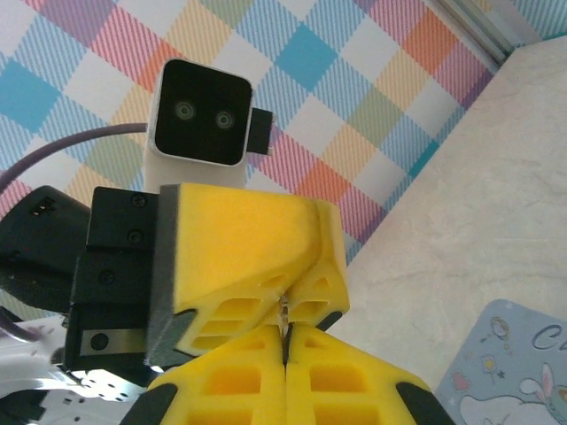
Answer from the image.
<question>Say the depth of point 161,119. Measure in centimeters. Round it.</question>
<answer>14 cm</answer>
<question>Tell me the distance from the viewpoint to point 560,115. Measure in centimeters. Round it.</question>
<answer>45 cm</answer>
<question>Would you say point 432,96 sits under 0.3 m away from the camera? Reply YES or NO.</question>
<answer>NO</answer>
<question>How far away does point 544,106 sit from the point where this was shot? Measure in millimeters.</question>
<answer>487 mm</answer>
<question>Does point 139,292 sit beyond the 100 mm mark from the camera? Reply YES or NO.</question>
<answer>YES</answer>
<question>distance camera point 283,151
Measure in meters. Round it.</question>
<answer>0.67 m</answer>
